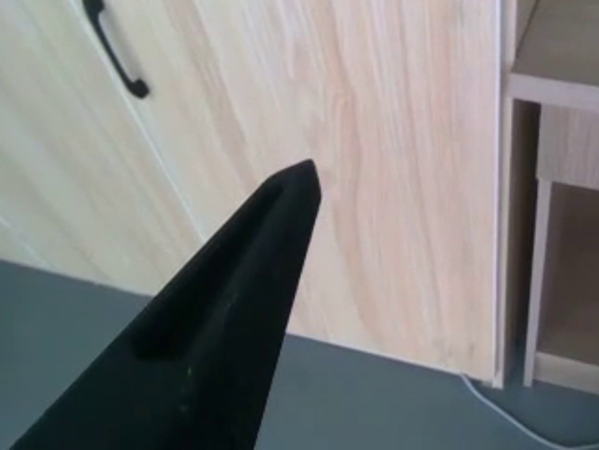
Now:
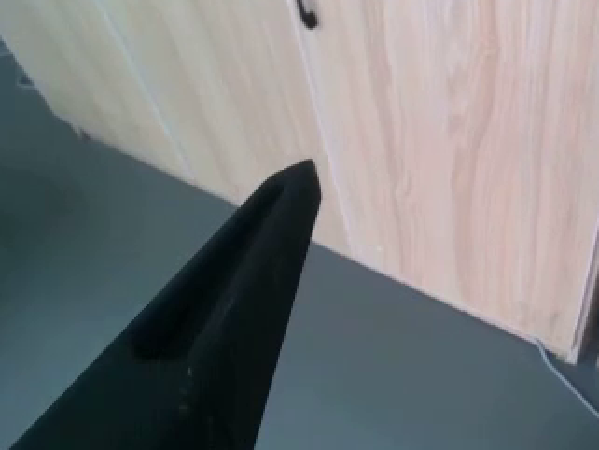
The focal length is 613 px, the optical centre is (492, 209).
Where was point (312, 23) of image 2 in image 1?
[141, 91]
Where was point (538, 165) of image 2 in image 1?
[422, 206]
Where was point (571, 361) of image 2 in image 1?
[498, 385]
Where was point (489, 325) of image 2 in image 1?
[408, 364]
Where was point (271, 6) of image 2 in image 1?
[90, 78]
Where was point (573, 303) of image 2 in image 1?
[487, 333]
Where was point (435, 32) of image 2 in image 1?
[282, 86]
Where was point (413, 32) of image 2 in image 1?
[257, 89]
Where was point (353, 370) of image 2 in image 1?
[269, 444]
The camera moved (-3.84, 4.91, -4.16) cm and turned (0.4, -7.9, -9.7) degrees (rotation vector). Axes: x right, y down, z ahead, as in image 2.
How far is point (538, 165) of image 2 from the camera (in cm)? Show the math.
Same point in image 1: (422, 206)
Lens distortion: small
Corrected for the turn = (422, 206) rotated by (-0.4, 7.9, 9.7) degrees = (508, 206)
Parallax in y = 206 - 165 = 41 px
Pixels from centre = 206 - 209 = -3 px
Depth = (focal length × move down - pixels from centre × move ahead) / parallax = (613 × 4.91 - (-3) × (-4.16)) / 41 = (3009.83 - 12.48) / 41 = 2997.35 / 41 = 73.1 cm
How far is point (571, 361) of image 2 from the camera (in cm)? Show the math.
Same point in image 1: (498, 385)
Lens distortion: small
Corrected for the turn = (498, 385) rotated by (-0.4, 7.9, 9.7) degrees = (552, 397)
Parallax in y = 397 - 361 = 36 px
Pixels from centre = 397 - 209 = 188 px
Depth = (focal length × move down - pixels from centre × move ahead) / parallax = (613 × 4.91 - 188 × (-4.16)) / 36 = (3009.83 - (-782.08)) / 36 = 3791.91 / 36 = 105.3 cm
